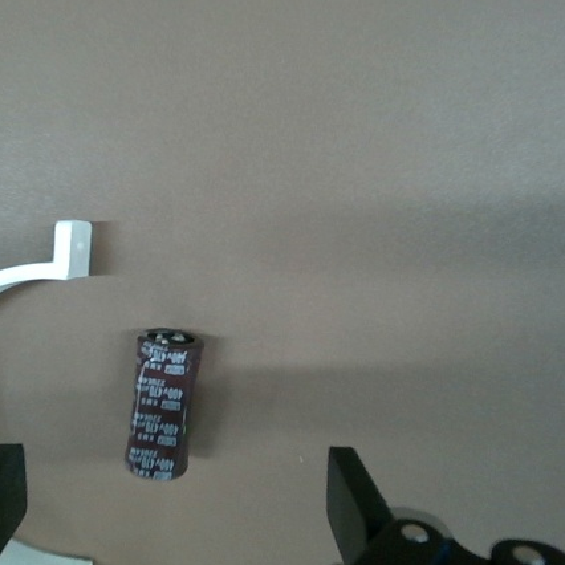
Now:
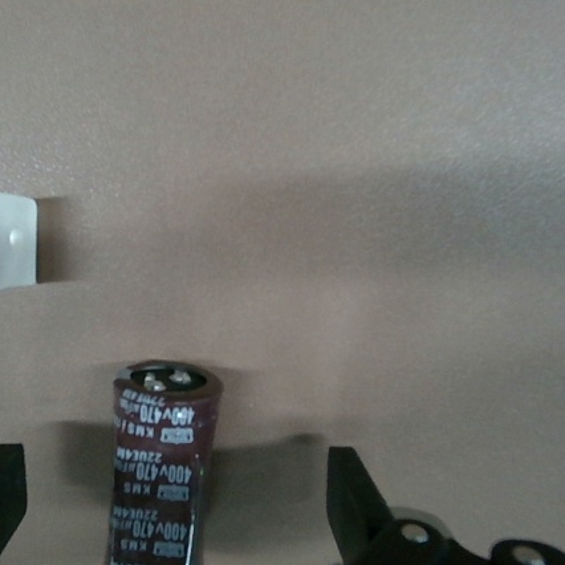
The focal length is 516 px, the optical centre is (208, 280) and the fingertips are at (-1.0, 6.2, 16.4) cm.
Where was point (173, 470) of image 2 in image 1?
[171, 391]
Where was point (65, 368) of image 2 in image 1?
[104, 330]
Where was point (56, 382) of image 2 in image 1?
[99, 339]
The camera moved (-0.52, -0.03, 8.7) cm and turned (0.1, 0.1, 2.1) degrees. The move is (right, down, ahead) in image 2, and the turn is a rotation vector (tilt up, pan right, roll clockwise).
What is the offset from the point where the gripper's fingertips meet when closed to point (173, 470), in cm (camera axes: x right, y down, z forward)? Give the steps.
Match in image 1: (171, 391)
Lens distortion: small
Without the rotation = (171, 391) rotated by (-0.1, -0.1, -2.1) degrees = (174, 393)
Shift in y = 393 - 470 = -77 px
Pixels from centre = 393 - 280 = 113 px
Depth = (focal length * move down - pixels from centre * move ahead) / shift = (516 * (-0.03) - 113 * 8.7) / (-77) = (-15.48 - 983.1) / (-77) = -998.58 / (-77) = 13.0 cm
Right of the camera = (x - centre x) * depth / focal length = (173 - 208) * 13.0 / 516 = -0.9 cm
Down from the camera = (y - centre y) * depth / focal length = (470 - 280) * 13.0 / 516 = 4.8 cm
Offset = (right, down, depth) - fingertips = (-0.9, 4.8, 13.0) - (-1.0, 6.2, 16.4) = (0.1, -1.4, -3.4) cm
Is that point where the fingertips would close? maybe
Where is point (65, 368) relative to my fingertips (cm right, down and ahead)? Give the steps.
Match in image 1: (104, 330)
Lens distortion: small
Without the rotation = (104, 330) rotated by (-0.1, -0.1, -2.1) degrees = (105, 335)
Shift in x = 105 - 65 = 40 px
Pixels from centre = 105 - 208 = -103 px
Depth = (focal length * move right - pixels from centre * move ahead) / shift = (516 * (-0.52) - (-103) * 8.7) / 40 = (-268.32 - (-896.1)) / 40 = 627.78 / 40 = 15.7 cm
Right of the camera = (x - centre x) * depth / focal length = (65 - 208) * 15.7 / 516 = -4.4 cm
Down from the camera = (y - centre y) * depth / focal length = (368 - 280) * 15.7 / 516 = 2.7 cm
Offset = (right, down, depth) - fingertips = (-4.4, 2.7, 15.7) - (-1.0, 6.2, 16.4) = (-3.4, -3.5, -0.7) cm
Is that point where the fingertips would close? no
